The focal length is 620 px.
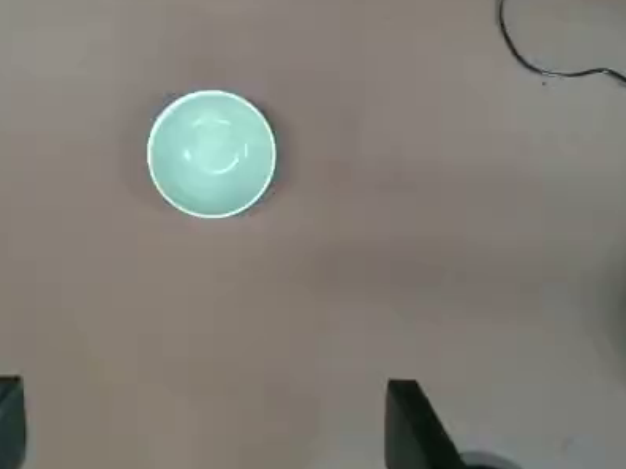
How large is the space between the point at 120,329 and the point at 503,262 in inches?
16.22

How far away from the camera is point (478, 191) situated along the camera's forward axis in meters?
0.657

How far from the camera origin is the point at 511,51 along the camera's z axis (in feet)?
2.068

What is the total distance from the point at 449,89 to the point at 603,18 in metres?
0.167

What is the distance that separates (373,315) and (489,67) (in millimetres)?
282

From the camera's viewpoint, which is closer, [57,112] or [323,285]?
[57,112]

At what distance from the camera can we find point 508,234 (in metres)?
0.670

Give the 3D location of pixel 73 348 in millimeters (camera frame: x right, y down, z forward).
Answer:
(-259, 123, 646)

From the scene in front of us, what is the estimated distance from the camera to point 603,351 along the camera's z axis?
27.86 inches

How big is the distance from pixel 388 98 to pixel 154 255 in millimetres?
291

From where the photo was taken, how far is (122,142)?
60.8 cm

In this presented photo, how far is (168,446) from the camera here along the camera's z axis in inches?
26.80

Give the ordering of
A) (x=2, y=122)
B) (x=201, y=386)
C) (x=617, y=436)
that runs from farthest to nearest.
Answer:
(x=617, y=436)
(x=201, y=386)
(x=2, y=122)

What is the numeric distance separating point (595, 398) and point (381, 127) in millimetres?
382

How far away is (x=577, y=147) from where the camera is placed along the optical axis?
0.658 metres

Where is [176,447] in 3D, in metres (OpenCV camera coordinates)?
(-0.152, 0.236, 0.682)

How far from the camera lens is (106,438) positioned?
672 mm

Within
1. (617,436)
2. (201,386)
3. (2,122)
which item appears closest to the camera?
(2,122)

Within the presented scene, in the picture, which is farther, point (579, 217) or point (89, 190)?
point (579, 217)

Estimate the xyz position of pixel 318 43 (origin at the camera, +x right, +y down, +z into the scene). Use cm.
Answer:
(0.5, -19.2, 60.9)

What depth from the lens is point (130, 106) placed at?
60.1 cm

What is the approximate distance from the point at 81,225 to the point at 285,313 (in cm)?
23.5
